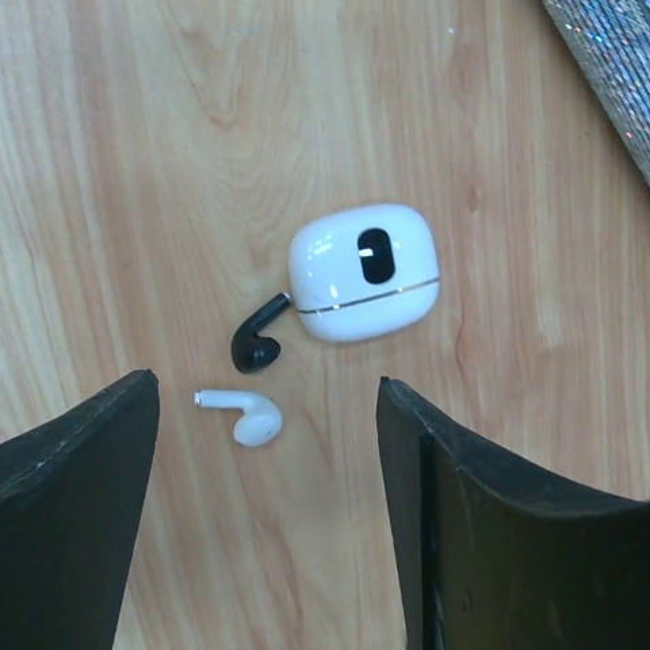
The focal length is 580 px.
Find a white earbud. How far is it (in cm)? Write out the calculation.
Position in the image: (259, 423)
Edge pixels: (220, 390), (273, 438)
Size in the image = sqrt((273 - 220)^2 + (438 - 390)^2) = 72 px
Actual size ≈ 2.6 cm
Distance from the camera = focal length * actual size / size in the image = 580 * 2.6 / 72 = 20.9 cm
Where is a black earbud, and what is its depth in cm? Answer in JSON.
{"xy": [256, 351], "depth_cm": 20.1}
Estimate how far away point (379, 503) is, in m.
0.23
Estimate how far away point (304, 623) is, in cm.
23.1
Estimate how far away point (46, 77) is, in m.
0.18
